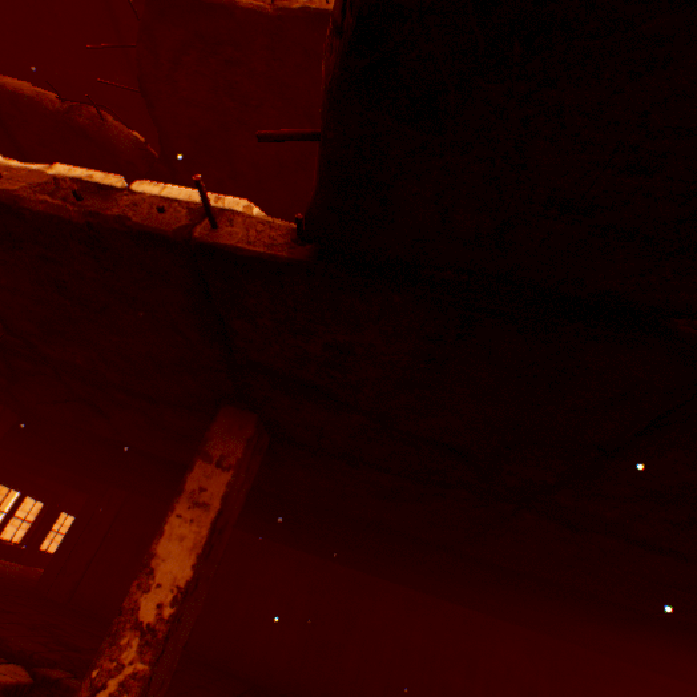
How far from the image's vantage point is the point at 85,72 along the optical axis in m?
8.16

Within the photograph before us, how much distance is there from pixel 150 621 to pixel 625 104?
143 inches

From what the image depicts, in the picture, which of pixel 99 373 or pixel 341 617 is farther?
pixel 341 617

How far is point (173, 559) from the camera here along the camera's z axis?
10.1 ft

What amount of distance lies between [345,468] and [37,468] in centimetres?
1089

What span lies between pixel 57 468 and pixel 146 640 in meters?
10.6

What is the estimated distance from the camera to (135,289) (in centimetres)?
272

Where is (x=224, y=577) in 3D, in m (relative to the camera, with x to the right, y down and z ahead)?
(-2.94, 5.38, 9.79)

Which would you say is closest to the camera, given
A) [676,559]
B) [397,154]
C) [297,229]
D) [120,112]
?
[397,154]

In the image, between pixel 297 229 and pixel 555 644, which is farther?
pixel 555 644

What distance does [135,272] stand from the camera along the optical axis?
2.58 meters

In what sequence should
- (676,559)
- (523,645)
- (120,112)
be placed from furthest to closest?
1. (523,645)
2. (120,112)
3. (676,559)

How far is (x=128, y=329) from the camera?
3.27 metres

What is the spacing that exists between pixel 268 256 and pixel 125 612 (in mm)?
2695

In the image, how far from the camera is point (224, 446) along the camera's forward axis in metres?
3.57

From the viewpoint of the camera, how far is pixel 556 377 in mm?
2196

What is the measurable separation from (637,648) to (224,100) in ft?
34.9

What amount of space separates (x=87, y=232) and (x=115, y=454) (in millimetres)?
6062

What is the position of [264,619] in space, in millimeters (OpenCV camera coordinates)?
(-1912, 6049, 9380)

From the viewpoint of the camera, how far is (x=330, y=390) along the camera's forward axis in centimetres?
294

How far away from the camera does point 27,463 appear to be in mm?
11101

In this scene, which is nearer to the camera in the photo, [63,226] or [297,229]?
[297,229]

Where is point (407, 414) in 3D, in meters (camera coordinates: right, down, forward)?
(0.39, 0.45, 2.91)
